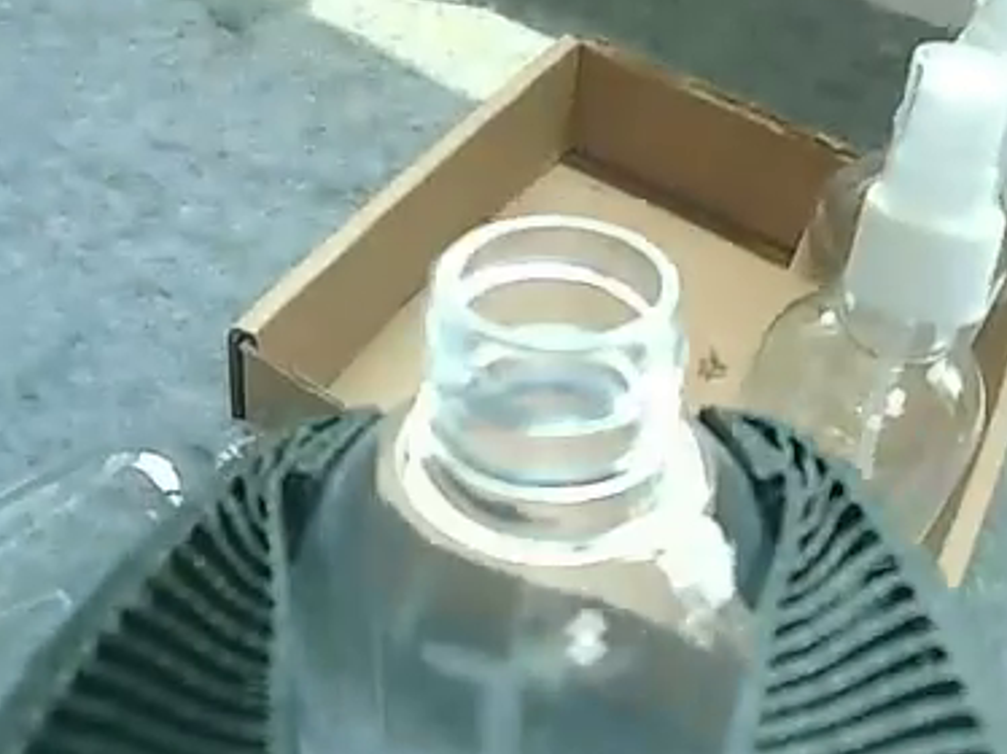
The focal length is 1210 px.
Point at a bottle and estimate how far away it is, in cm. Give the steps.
Pixel: (521, 636)
Edges: (305, 530), (749, 530)
Apparent size = 749 - 305 = 444 px
True size ~ 3.7 cm
Distance = focal length * true size / apparent size = 1210 * 3.7 / 444 = 10.1 cm
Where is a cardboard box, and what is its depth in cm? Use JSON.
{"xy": [599, 133], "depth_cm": 37.4}
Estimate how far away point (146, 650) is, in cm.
8.6
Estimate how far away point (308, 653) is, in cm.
9.6
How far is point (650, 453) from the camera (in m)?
0.100
